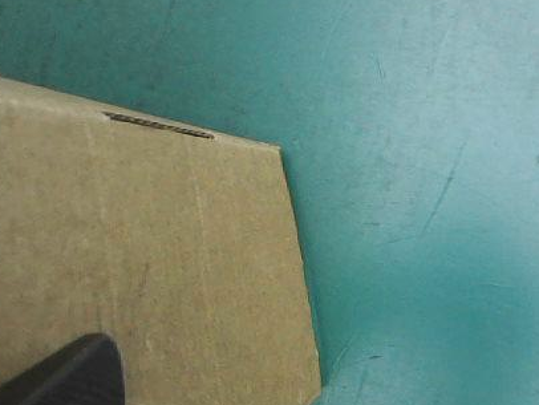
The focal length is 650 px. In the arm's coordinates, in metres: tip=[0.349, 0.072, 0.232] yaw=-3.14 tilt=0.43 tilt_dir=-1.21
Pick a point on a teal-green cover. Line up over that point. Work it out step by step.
Teal-green cover: at (535, 124)
Where the gripper would land: (419, 306)
Offset right in the picture ≈ 0.046 m
Offset up in the picture ≈ 0.077 m
Picture right, in the arm's axes = (cos(yaw), sin(yaw)) = (cos(-3.14), sin(-3.14)) = (-1.000, -0.002)
Picture up, in the arm's axes = (-sin(yaw), cos(yaw)) = (0.002, -1.000)
Move = offset right · picture right + offset up · picture up = 0.046 · (-1.000, -0.002) + 0.077 · (0.002, -1.000) = (-0.046, -0.077) m
Target = tip + move = (0.349, 0.072) + (-0.046, -0.077) = (0.303, -0.005) m
Distance to move = √((-0.046)² + (-0.077)²) = 0.090 m
Lined up before moving (within 0.02 m)? 0.090 ≥ 0.02, so no
